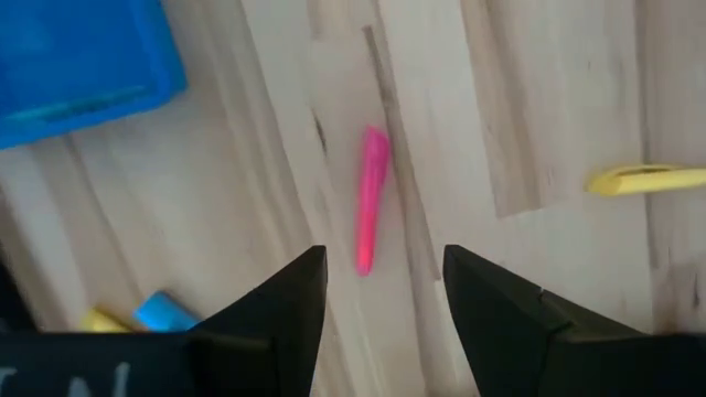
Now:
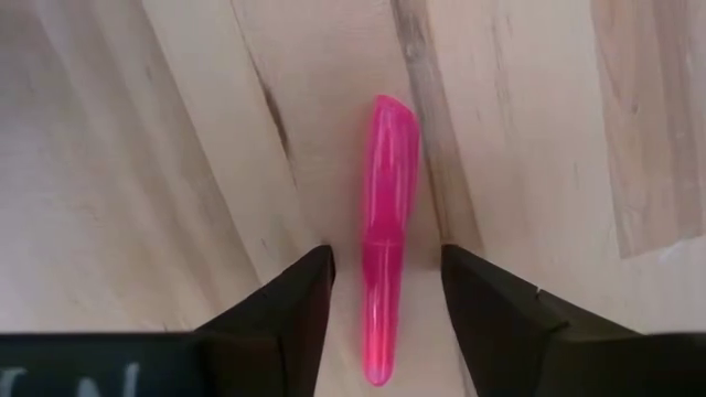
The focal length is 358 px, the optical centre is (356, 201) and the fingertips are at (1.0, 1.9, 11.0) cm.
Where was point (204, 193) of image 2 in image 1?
[282, 169]
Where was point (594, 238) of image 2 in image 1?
[481, 205]
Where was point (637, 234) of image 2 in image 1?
[504, 203]
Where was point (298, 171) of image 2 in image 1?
[329, 159]
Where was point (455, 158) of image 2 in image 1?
[407, 157]
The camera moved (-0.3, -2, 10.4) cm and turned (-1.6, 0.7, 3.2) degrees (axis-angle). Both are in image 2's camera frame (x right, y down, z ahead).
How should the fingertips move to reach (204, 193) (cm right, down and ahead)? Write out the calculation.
In image 1: (282, 169)
Lens distortion: small
With the camera's turn undone = (282, 169) rotated by (1.6, -0.7, -3.2) degrees = (275, 163)
Parallax in x = 275 - 204 = 71 px
Pixels from centre = 275 - 356 = -81 px
Depth = (focal length · move right - pixels from centre · move ahead) / parallax = (358 · (-0.3) - (-81) · 10.4) / 71 = (-107.4 - (-842.4)) / 71 = 735 / 71 = 10.4 cm
Right of the camera = (x - centre x) · depth / focal length = (204 - 356) · 10.4 / 358 = -4.4 cm
Down from the camera = (y - centre y) · depth / focal length = (193 - 201) · 10.4 / 358 = -0.2 cm
From the fingertips = (right, down, depth) - fingertips = (-4.4, -0.2, 10.4) - (1.0, 1.9, 11.0) = (-5.4, -2.1, -0.6) cm
Between the fingers? no
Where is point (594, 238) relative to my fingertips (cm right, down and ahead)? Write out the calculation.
In image 1: (481, 205)
Lens distortion: small
With the camera's turn undone = (481, 205) rotated by (1.6, -0.7, -3.2) degrees = (476, 188)
Parallax in x = 476 - 594 = -118 px
Pixels from centre = 476 - 356 = 120 px
Depth = (focal length · move right - pixels from centre · move ahead) / parallax = (358 · (-0.3) - 120 · 10.4) / (-118) = (-107.4 - 1248) / (-118) = -1355.4 / (-118) = 11.5 cm
Right of the camera = (x - centre x) · depth / focal length = (594 - 356) · 11.5 / 358 = 7.6 cm
Down from the camera = (y - centre y) · depth / focal length = (238 - 201) · 11.5 / 358 = 1.2 cm
From the fingertips = (right, down, depth) - fingertips = (7.6, 1.2, 11.5) - (1.0, 1.9, 11.0) = (6.6, -0.7, 0.5) cm
Between the fingers? no
